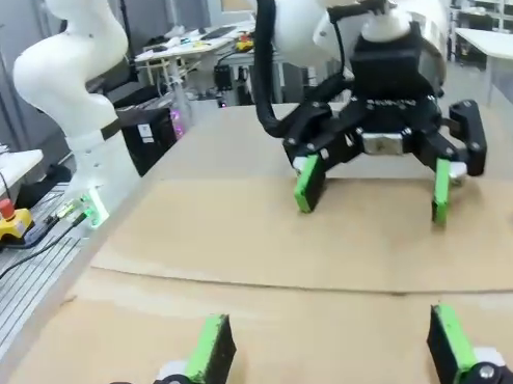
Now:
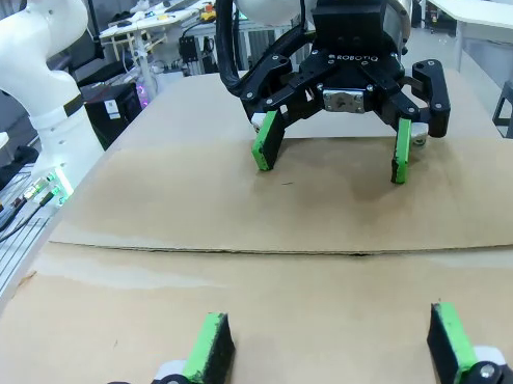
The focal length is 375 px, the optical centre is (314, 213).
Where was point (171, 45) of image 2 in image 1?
[206, 72]
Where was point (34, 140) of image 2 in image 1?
[66, 158]
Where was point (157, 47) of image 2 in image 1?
[191, 73]
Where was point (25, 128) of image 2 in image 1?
[57, 145]
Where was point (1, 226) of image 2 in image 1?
[32, 242]
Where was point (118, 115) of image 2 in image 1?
[152, 139]
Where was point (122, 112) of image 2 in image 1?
[155, 136]
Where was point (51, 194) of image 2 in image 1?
[84, 215]
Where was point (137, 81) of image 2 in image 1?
[171, 106]
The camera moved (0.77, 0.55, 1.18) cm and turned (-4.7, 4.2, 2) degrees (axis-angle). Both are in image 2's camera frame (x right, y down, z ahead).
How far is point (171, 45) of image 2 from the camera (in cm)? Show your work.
Match in image 1: (206, 72)
Lens distortion: too large to triangulate
Estimated depth ≈ 194.4 cm
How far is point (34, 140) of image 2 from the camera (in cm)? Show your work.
Match in image 1: (66, 158)
Lens distortion: too large to triangulate
Estimated depth ≈ 247.5 cm
